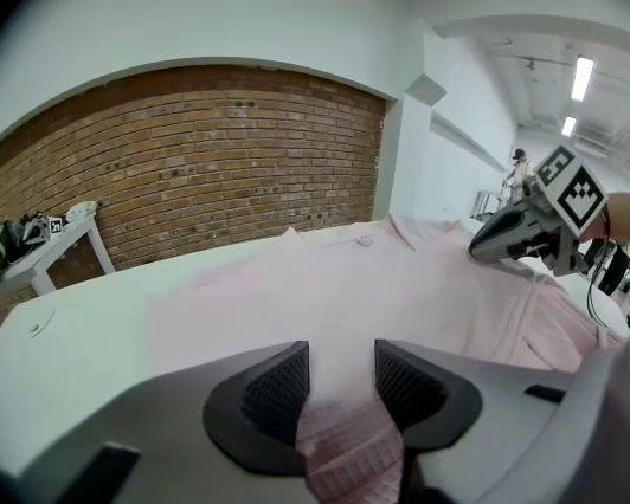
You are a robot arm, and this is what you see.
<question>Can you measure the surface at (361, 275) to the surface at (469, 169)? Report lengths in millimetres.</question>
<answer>3580</answer>
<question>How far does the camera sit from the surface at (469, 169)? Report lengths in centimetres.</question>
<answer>222.5</answer>
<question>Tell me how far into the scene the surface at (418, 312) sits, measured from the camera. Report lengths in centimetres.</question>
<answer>12.9</answer>
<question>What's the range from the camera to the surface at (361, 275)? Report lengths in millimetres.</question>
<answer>164</answer>
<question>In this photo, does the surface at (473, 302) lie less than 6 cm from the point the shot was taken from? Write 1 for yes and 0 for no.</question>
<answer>0</answer>
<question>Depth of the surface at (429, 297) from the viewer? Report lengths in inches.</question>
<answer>5.4</answer>
